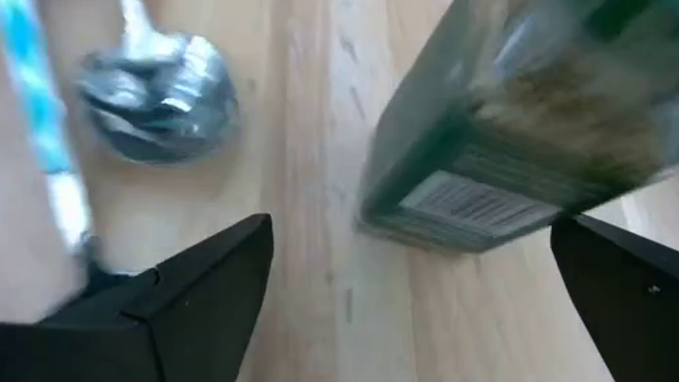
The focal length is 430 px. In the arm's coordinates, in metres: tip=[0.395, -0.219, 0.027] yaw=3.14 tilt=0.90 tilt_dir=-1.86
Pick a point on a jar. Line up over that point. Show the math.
Jar: at (539, 106)
Spot straight below the gripper: (409, 225)
Offset right in the picture ≈ 0.000 m
Offset up in the picture ≈ 0.003 m
Picture right, in the arm's axes = (cos(yaw), sin(yaw)) = (cos(3.14), sin(3.14)) = (-1.000, 0.002)
Picture up, in the arm's axes = (-sin(yaw), cos(yaw)) = (-0.002, -1.000)
Move = offset right * picture right + offset up * picture up = 0.000 * (-1.000, 0.002) + 0.003 * (-0.002, -1.000) = (0.000, -0.003) m
New position = tip + move = (0.395, -0.219) + (0.000, -0.003) = (0.395, -0.222) m
Distance to move = sqrt(0.000^2 + (-0.003)^2) = 0.003 m
Lined up to begin with (within 0.02 m)? 0.003 < 0.02, so yes
